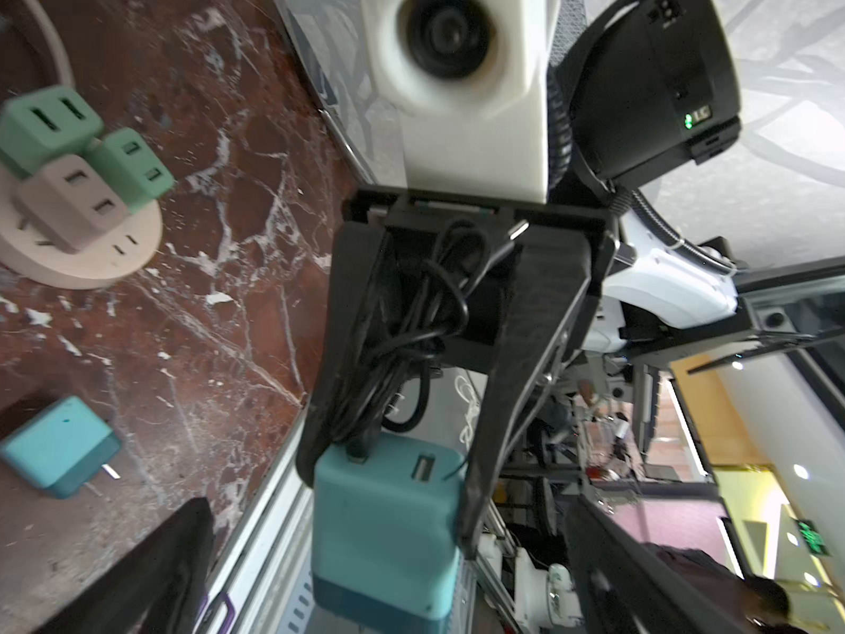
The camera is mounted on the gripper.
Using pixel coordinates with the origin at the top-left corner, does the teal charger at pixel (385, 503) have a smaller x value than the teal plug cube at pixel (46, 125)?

No.

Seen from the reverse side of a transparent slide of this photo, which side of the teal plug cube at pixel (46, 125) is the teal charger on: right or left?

Left.

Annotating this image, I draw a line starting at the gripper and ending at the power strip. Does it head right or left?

Left.

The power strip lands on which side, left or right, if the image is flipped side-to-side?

Right.

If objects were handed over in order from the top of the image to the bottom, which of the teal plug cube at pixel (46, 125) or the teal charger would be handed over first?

The teal plug cube.

